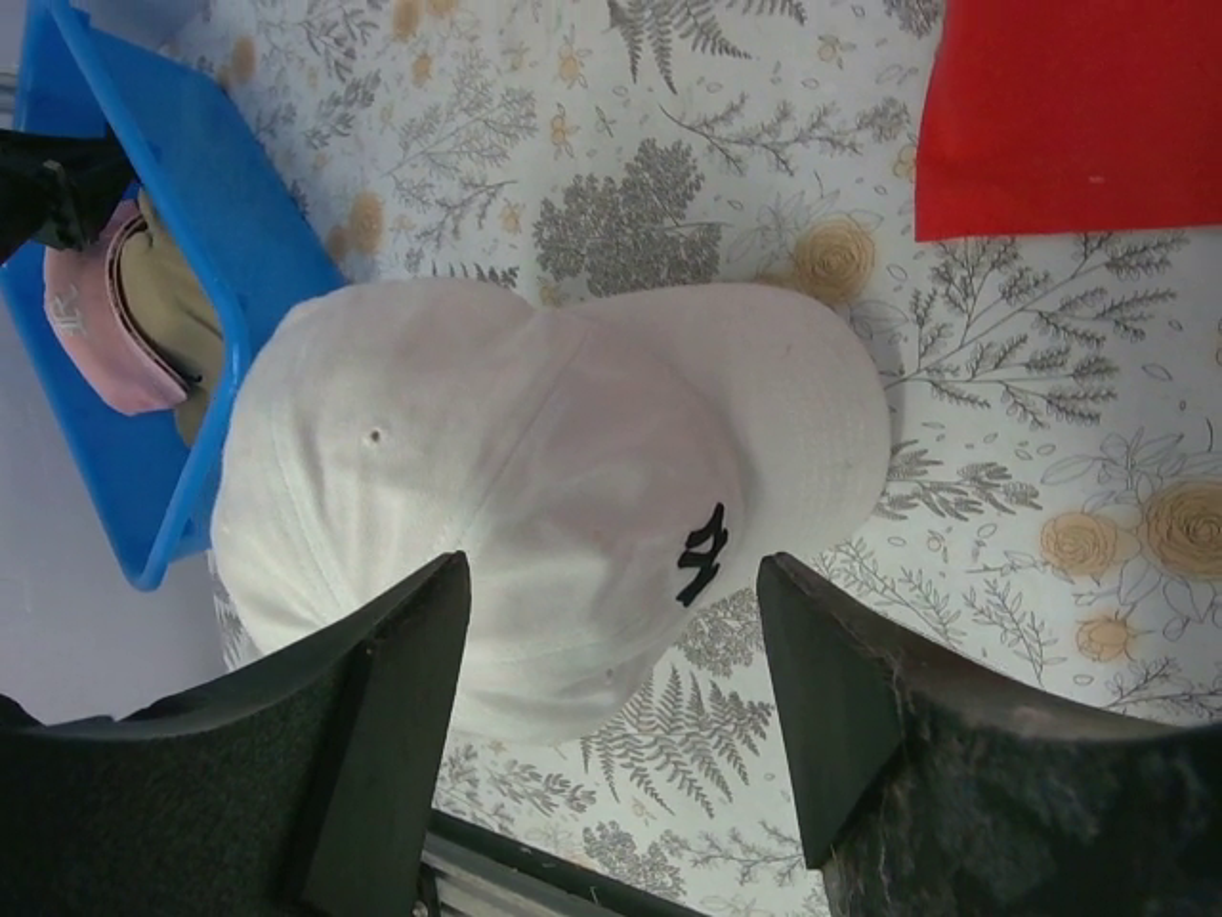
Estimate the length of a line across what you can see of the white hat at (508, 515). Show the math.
Physical size ≈ 26.4 cm
Edge pixels: (215, 512), (864, 520)
Apparent size = √((864 − 215)² + (520 − 512)²) = 649 px
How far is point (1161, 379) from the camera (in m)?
0.279
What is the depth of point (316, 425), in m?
0.218
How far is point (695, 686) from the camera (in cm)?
43.1
